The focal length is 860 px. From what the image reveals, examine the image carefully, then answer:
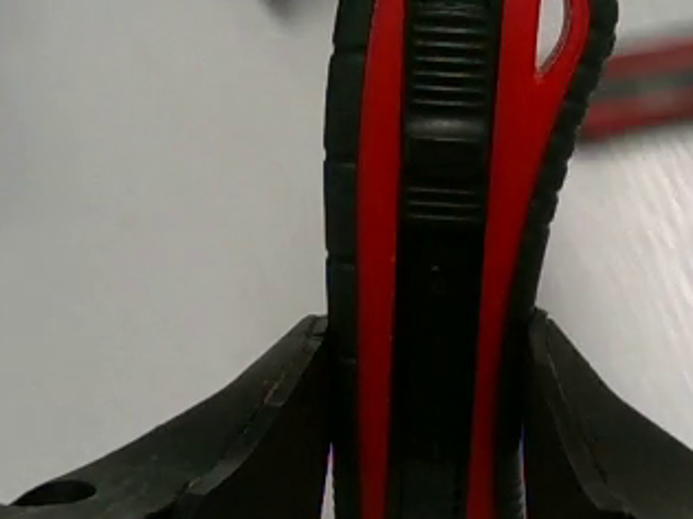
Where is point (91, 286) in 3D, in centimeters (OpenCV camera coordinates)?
(-9.9, 1.1, 35.4)

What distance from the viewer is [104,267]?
1.159 feet

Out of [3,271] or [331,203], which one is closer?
[331,203]

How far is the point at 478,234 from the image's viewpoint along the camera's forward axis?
12.3 cm

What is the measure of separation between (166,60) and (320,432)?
260 millimetres

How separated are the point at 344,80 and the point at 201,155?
0.761ft

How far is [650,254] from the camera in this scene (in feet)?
0.948

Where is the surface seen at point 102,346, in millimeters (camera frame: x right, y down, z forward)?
(-93, 33, 350)

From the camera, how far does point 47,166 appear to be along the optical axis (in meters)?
0.366

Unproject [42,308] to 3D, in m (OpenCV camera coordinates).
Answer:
(-0.119, 0.019, 0.360)

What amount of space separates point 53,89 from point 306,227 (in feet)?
0.412

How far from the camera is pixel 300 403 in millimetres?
112

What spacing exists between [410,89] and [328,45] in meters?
0.225

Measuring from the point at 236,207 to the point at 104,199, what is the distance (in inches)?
2.22

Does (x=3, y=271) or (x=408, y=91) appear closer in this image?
(x=408, y=91)

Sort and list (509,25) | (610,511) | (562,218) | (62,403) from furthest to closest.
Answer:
1. (62,403)
2. (562,218)
3. (509,25)
4. (610,511)

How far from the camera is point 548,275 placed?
0.299 meters

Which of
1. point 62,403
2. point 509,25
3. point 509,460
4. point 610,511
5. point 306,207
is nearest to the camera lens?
point 610,511

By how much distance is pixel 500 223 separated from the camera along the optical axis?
0.122m

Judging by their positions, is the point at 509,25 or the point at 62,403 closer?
the point at 509,25

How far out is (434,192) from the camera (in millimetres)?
121

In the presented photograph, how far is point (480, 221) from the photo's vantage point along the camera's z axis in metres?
0.122
